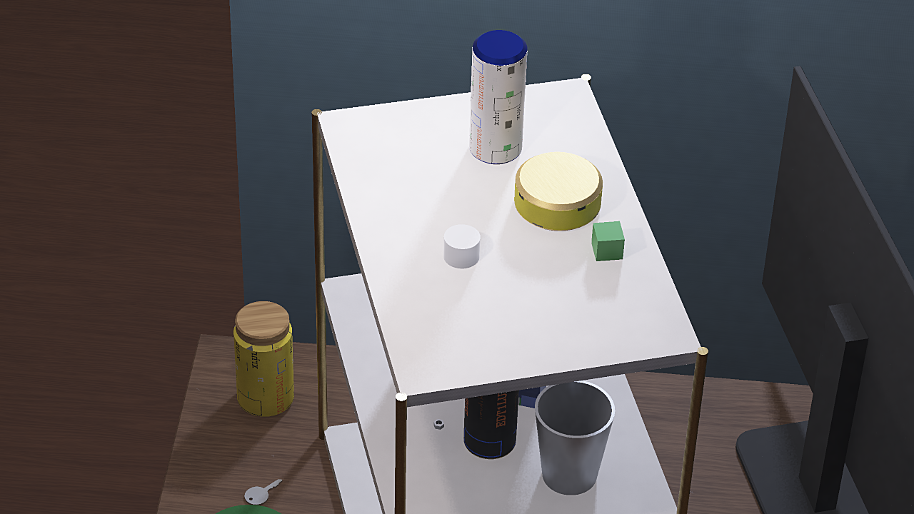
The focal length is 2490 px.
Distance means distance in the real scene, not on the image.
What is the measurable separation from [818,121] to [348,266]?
2.910 feet

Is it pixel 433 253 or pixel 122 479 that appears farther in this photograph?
pixel 122 479

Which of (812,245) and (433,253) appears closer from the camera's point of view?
(433,253)

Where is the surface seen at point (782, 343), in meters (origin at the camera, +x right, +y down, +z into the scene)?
(0.441, 0.118, 3.372)

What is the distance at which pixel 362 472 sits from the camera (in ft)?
9.185

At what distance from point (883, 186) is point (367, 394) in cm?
90.5

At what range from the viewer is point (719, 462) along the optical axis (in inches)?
111.95

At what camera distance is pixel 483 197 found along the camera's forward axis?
96.02 inches

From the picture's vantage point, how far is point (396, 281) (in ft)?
7.706

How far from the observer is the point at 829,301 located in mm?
2709

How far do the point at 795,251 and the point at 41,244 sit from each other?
167.2 cm

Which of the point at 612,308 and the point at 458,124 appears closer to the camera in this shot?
the point at 612,308

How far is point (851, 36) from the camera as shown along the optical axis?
3.010 metres

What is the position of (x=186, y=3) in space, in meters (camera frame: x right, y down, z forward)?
(-0.496, -0.465, 4.570)

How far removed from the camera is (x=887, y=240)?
251.3 centimetres

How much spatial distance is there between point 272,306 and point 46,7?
188.3 centimetres

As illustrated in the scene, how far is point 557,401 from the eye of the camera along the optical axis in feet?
8.072
